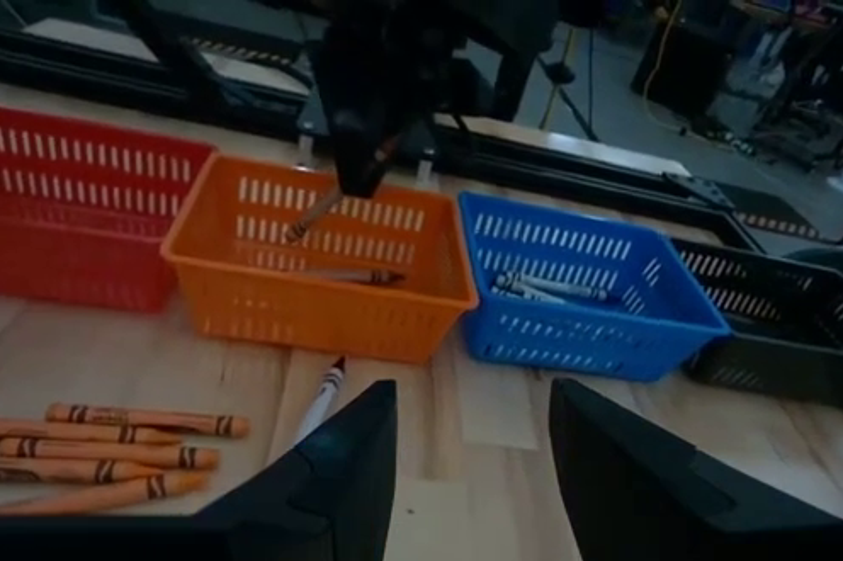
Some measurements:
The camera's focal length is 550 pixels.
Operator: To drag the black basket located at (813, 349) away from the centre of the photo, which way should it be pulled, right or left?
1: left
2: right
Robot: 2
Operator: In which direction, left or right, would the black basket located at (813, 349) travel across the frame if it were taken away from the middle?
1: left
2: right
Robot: 2
